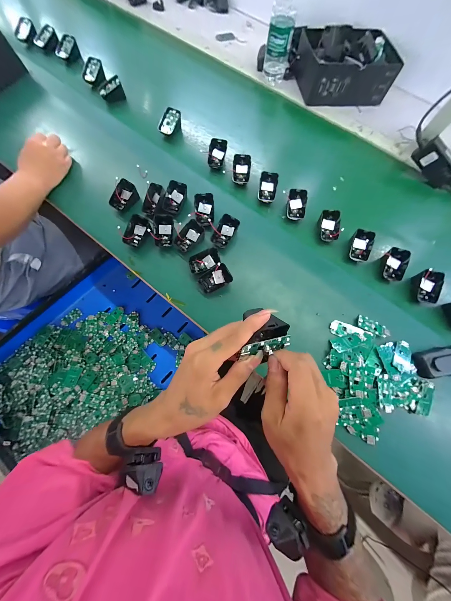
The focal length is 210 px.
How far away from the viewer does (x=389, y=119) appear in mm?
620

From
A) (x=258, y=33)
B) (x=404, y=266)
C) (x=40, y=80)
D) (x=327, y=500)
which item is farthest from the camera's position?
(x=258, y=33)

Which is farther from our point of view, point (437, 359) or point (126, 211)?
point (126, 211)

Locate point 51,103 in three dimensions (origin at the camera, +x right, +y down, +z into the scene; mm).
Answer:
(-540, -612, 640)

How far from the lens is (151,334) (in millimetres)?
646

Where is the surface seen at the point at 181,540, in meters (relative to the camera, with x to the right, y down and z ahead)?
(-0.047, 0.254, 0.218)

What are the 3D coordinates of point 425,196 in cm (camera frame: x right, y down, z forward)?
(59.4, -31.0, 61.1)

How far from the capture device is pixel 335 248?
0.49m

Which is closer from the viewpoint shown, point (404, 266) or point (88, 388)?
point (404, 266)

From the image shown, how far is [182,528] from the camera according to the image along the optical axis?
0.758 feet

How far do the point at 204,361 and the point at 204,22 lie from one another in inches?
47.26

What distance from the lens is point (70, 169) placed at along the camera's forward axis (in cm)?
52.9

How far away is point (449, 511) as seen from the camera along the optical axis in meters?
0.42

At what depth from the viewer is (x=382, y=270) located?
45.9cm

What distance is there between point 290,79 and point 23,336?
1.12 metres

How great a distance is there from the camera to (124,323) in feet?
2.14

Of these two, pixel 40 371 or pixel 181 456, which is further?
pixel 40 371

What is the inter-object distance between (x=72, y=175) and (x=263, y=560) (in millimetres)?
830

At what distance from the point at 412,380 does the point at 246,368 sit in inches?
15.25

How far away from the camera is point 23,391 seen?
55.2cm

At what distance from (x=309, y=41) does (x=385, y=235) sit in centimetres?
61.6

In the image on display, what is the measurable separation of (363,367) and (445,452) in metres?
0.26

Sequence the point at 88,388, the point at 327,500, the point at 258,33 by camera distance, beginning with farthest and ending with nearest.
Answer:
1. the point at 258,33
2. the point at 88,388
3. the point at 327,500
